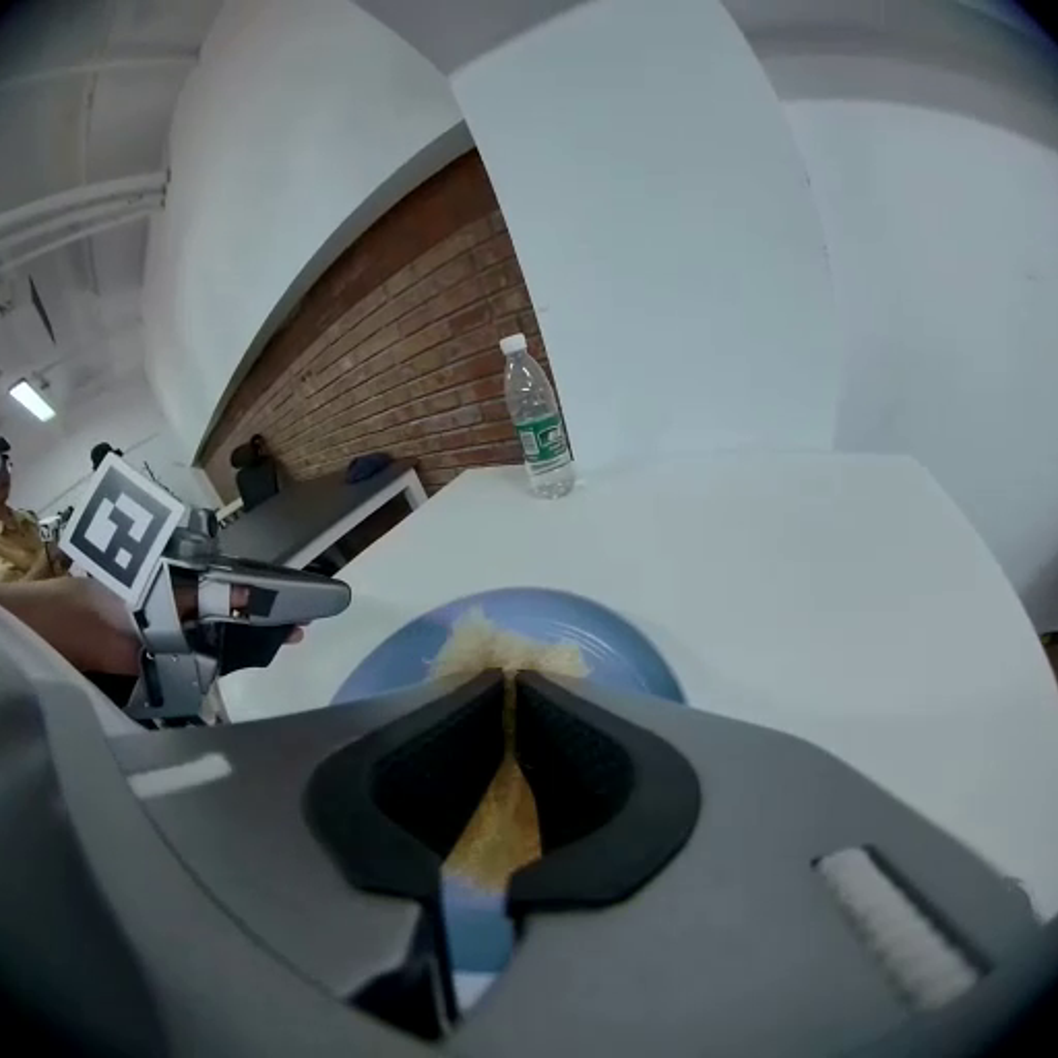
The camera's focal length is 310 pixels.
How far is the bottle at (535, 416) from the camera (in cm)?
41.8
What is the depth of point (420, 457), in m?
1.028
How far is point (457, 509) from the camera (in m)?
0.528
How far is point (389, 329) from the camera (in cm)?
79.0
